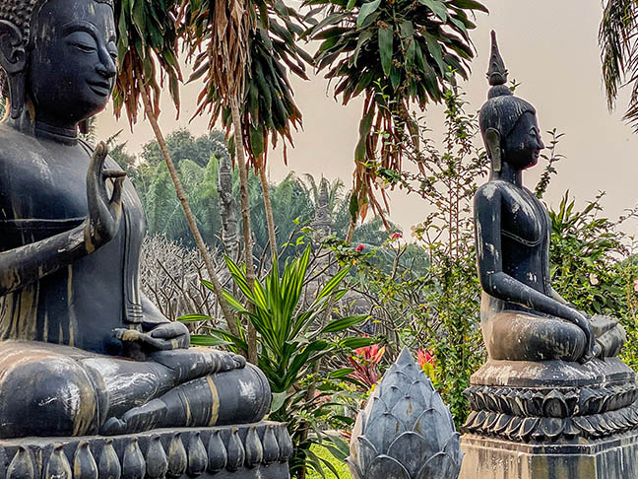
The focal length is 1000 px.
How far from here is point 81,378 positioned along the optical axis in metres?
2.47

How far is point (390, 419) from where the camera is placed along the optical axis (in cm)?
359

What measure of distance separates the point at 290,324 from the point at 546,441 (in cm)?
191

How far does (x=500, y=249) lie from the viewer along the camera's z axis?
4647mm

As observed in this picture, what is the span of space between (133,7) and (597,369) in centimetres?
452

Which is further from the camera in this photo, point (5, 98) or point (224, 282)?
point (224, 282)

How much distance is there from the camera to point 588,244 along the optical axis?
7502mm

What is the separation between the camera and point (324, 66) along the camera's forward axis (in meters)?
8.33

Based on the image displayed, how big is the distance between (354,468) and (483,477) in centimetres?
120

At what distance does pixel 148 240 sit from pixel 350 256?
12.2 metres

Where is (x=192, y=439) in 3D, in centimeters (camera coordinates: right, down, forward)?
(-34, 53, 268)

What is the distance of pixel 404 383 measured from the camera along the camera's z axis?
11.9ft

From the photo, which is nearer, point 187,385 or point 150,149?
point 187,385

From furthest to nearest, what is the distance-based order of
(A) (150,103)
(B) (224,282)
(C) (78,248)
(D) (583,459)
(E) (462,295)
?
(B) (224,282)
(A) (150,103)
(E) (462,295)
(D) (583,459)
(C) (78,248)

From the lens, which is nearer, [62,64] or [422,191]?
[62,64]

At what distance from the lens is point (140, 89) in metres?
7.96

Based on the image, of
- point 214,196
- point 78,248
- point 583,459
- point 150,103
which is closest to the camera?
point 78,248

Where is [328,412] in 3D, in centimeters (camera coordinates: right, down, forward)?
(6, 107, 620)

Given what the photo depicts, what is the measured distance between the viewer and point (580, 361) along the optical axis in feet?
15.3

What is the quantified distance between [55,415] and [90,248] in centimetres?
43

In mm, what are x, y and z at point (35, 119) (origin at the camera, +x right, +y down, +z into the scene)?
(-800, -339, 2843)

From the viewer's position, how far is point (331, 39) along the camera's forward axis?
8100 mm

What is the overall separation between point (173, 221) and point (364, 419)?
3088 centimetres
